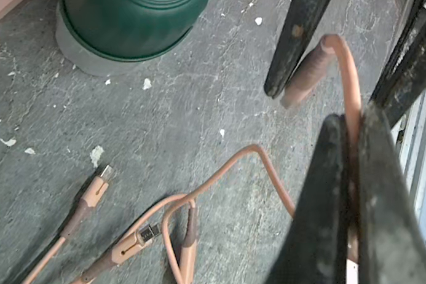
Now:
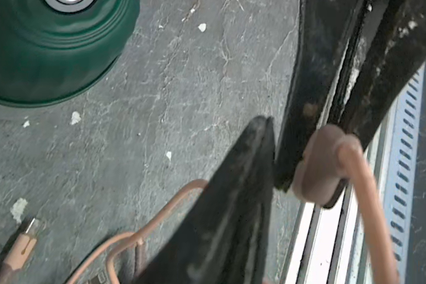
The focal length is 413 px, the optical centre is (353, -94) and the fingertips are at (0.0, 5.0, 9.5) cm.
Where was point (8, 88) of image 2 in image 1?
[103, 38]
